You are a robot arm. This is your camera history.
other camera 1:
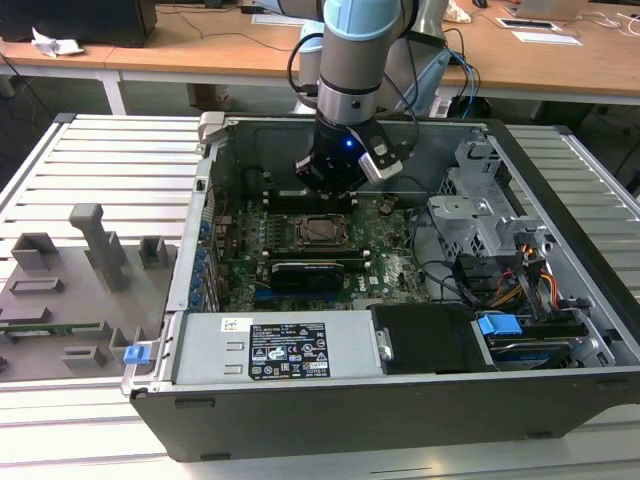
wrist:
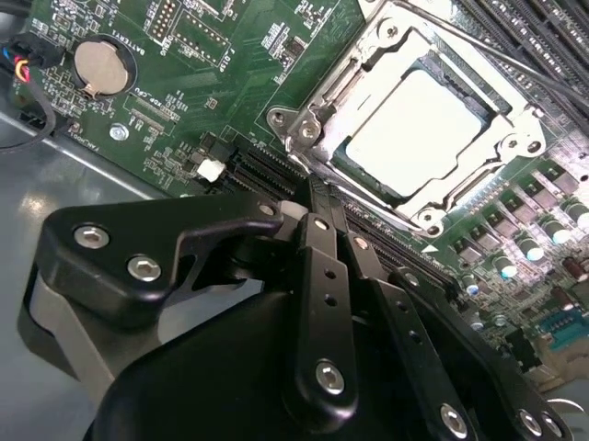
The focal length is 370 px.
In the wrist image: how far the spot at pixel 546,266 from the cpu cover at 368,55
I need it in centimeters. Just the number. 14.8
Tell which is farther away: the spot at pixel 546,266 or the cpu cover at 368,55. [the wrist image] spot at pixel 546,266
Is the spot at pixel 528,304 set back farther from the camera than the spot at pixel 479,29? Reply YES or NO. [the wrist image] YES
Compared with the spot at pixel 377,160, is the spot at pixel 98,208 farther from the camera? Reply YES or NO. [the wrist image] NO
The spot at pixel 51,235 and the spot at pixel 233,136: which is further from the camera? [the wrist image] spot at pixel 233,136
